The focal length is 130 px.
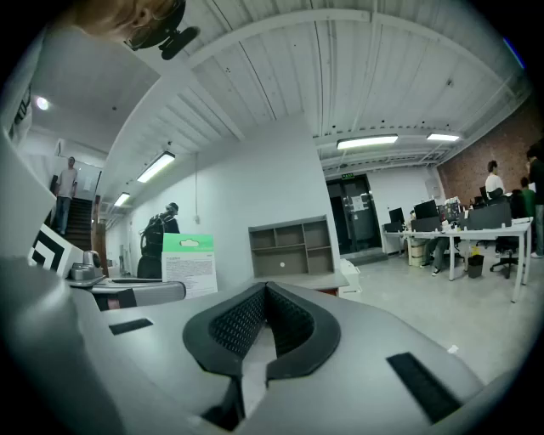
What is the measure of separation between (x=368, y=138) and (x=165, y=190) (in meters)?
3.840

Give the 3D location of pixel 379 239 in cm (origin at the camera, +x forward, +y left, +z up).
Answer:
(315.5, -329.0, -64.2)

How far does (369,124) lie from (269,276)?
119.74 inches

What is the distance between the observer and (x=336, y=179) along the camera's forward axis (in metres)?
3.728

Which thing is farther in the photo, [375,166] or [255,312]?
[375,166]

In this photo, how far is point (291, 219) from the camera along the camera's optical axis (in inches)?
56.81

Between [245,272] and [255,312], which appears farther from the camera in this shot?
[245,272]

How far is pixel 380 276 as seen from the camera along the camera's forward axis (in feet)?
6.574

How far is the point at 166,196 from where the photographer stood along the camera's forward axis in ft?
7.147

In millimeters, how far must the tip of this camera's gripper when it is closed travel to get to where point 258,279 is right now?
1401

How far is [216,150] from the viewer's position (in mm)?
1878

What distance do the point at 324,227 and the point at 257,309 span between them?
1.370 m

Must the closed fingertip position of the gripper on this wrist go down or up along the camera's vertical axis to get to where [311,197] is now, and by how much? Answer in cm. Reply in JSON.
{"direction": "up", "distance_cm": 28.2}

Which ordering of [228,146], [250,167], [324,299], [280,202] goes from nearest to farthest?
[324,299] < [280,202] < [250,167] < [228,146]

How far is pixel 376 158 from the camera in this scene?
113.44 inches

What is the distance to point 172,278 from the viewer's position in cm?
13.0

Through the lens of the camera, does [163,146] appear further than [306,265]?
Yes

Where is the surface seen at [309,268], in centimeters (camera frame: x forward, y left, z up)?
(132.5, -43.7, -56.2)

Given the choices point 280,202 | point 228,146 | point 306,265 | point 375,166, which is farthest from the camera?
point 375,166

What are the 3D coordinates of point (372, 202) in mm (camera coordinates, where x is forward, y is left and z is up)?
(3308, -3138, 466)

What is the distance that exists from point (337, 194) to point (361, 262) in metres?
2.152

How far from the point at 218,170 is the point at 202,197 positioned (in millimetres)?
483

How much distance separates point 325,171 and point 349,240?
7.082 ft

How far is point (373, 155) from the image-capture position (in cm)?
247.9

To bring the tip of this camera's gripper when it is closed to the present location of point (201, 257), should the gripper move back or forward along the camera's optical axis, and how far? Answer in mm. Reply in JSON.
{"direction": "forward", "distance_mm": 54}

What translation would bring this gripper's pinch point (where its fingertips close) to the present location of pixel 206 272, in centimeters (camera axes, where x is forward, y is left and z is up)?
(5.4, 8.2, -2.3)

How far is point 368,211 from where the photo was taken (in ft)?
11.024
